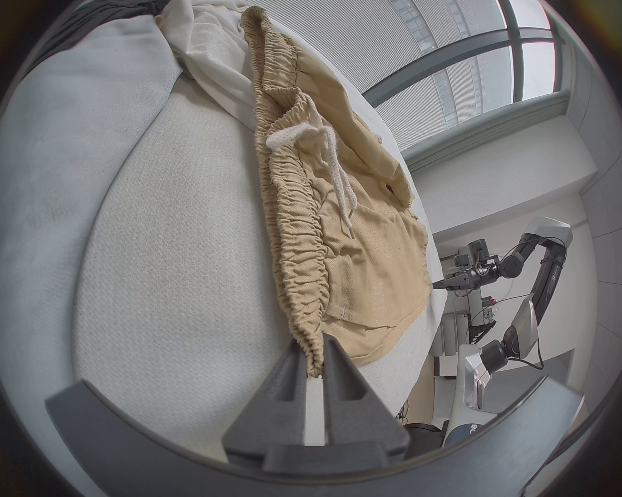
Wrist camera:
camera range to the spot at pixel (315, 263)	9.3 centimeters.
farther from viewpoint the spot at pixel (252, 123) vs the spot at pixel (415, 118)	The spot at pixel (415, 118).
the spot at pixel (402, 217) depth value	28.4 centimeters.
